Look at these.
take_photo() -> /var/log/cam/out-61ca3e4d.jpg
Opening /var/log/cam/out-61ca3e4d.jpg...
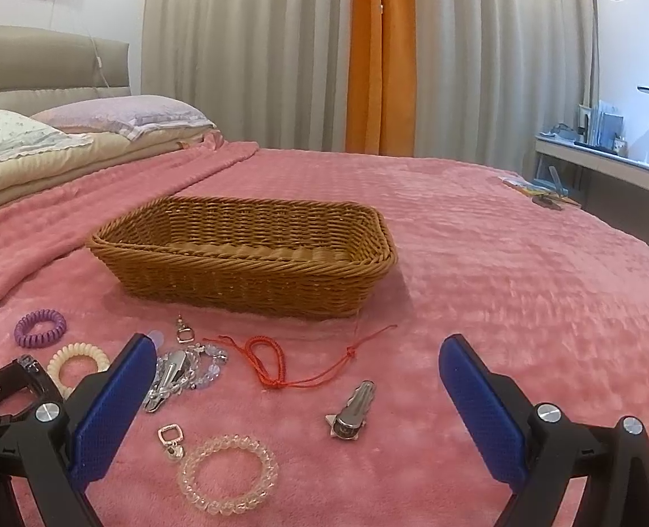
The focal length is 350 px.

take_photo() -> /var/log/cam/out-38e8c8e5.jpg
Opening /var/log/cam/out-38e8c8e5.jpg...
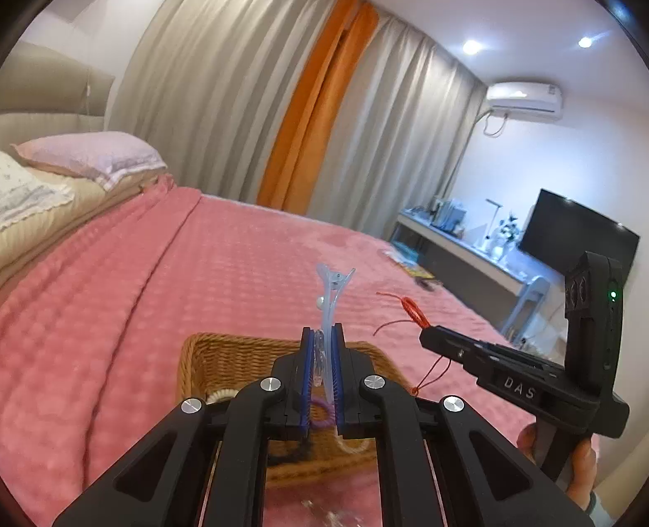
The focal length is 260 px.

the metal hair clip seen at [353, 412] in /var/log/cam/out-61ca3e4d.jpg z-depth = 7.6 inches
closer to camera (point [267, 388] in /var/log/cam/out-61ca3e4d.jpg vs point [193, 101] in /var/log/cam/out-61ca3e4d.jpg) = point [267, 388] in /var/log/cam/out-61ca3e4d.jpg
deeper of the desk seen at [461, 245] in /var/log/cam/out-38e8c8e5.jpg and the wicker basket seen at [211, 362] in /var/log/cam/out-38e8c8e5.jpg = the desk
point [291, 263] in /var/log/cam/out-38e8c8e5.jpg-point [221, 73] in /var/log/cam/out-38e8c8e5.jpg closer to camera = point [291, 263] in /var/log/cam/out-38e8c8e5.jpg
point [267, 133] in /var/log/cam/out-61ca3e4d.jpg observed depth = 78.7 inches
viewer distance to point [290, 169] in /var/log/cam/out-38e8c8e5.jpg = 72.1 inches
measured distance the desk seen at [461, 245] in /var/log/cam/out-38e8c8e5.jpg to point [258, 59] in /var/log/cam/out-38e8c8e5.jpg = 78.0 inches
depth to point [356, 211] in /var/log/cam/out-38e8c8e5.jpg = 86.3 inches
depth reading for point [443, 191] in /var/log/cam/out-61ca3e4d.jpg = 31.9 inches
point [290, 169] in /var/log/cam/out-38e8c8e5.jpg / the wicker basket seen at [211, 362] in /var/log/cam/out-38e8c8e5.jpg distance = 69.5 inches
